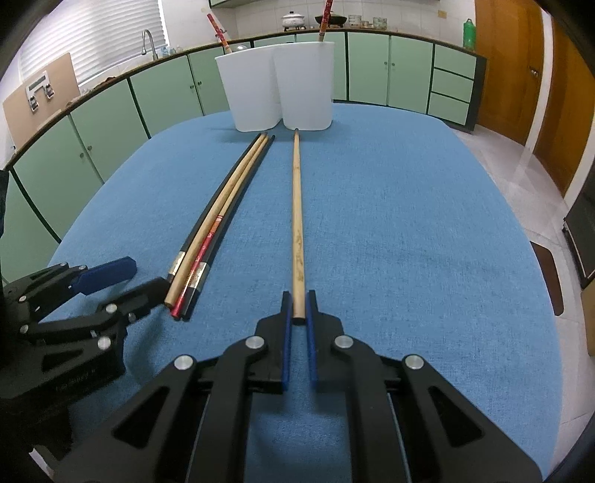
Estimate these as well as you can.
From the viewpoint of this photo, the point at (440,93) is 1304 mm away.
The distance from the point at (308,57) to the point at (399,101) is 1913 mm.
The 3D distance between the point at (374,342) and the point at (311,217) comes to 102 mm.
The camera's distance to the point at (188,305) comes out to 130 mm.
Of the point at (479,245) and the point at (308,57), the camera is closer to the point at (479,245).
From the camera's viewpoint, the closer of the point at (399,101) and the point at (311,217) is the point at (311,217).
The distance from the camera to the point at (374,342) is 110 mm.
In the real scene, the point at (440,93) and the point at (479,245) are separated by 1998 mm, point to point.
